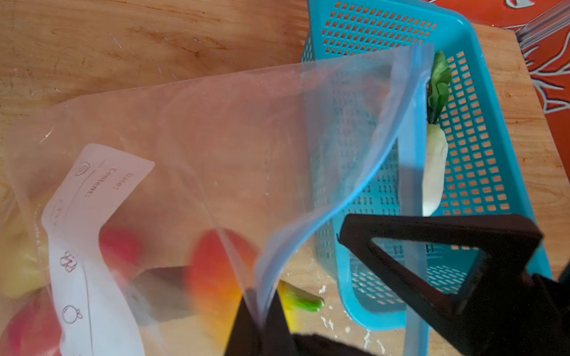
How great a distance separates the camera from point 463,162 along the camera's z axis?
1.411 feet

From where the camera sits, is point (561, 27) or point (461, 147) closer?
point (461, 147)

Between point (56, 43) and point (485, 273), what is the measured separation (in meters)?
0.433

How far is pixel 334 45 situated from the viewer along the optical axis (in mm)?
424

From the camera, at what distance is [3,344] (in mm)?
239

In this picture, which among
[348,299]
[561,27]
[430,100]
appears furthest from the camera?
[561,27]

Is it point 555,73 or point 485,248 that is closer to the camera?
point 485,248

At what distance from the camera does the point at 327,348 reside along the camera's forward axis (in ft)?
0.298

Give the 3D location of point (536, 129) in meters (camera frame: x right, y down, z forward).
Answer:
(0.480, -0.093, 0.603)

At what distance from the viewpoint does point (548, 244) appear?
1.763 feet

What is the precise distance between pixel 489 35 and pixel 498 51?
0.038 m

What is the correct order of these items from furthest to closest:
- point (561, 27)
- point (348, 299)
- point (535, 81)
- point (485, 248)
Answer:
1. point (535, 81)
2. point (561, 27)
3. point (348, 299)
4. point (485, 248)

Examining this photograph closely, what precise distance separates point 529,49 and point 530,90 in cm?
15.4

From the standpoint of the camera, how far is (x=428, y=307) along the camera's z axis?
0.523 ft

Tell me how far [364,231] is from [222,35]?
0.340m

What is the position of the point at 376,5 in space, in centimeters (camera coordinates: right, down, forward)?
(12.0, -21.4, 37.4)

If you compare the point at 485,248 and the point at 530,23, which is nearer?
the point at 485,248

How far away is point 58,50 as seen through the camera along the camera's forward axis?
0.301 meters

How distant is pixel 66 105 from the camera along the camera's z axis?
0.965 ft

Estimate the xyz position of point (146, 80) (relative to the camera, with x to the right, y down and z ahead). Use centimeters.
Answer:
(-17.3, -11.3, 33.5)

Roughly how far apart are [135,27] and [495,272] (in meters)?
0.412

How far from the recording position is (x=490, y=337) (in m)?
0.155

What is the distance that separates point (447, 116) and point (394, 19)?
0.156 metres
